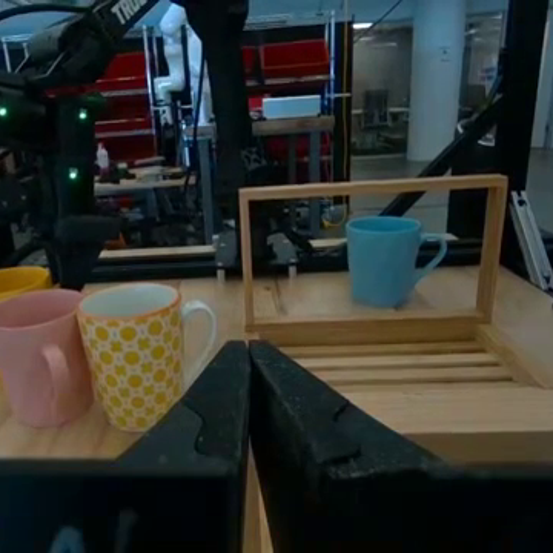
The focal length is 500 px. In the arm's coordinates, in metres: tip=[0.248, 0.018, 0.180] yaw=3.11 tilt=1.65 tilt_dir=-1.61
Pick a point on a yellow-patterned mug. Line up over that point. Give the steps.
Yellow-patterned mug: pixel (146, 363)
Going straight down, the gripper lands: below the image
Gap right in the image ~ -0.066 m
Gap up in the image ~ 0.251 m
Image right, in the arm's axes = (cos(yaw), sin(yaw)) = (cos(3.11), sin(3.11)) = (-1.000, 0.032)
Image up, in the arm's axes = (-sin(yaw), cos(yaw)) = (-0.032, -1.000)
Move = gap right * image right + gap up * image up = -0.066 * (-1.000, 0.032) + 0.251 * (-0.032, -1.000) = (0.058, -0.253) m
Target = tip + move = (0.248, 0.018) + (0.058, -0.253) = (0.306, -0.235) m
Distance to move = sqrt(0.058**2 + (-0.253)**2) = 0.260 m
Lined up already (within 0.02 m)? 0.260 >= 0.02, so no
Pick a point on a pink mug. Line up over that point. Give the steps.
Pink mug: pixel (49, 394)
Going straight down, the gripper lands: below the image
Gap right in the image ~ -0.153 m
Gap up in the image ~ 0.271 m
Image right, in the arm's axes = (cos(yaw), sin(yaw)) = (cos(3.11), sin(3.11)) = (-1.000, 0.032)
Image up, in the arm's axes = (-sin(yaw), cos(yaw)) = (-0.032, -1.000)
Move = gap right * image right + gap up * image up = -0.153 * (-1.000, 0.032) + 0.271 * (-0.032, -1.000) = (0.144, -0.276) m
Target = tip + move = (0.248, 0.018) + (0.144, -0.276) = (0.392, -0.258) m
Distance to move = sqrt(0.144**2 + (-0.276)**2) = 0.311 m
Lined up already (within 0.02 m)? 0.311 >= 0.02, so no
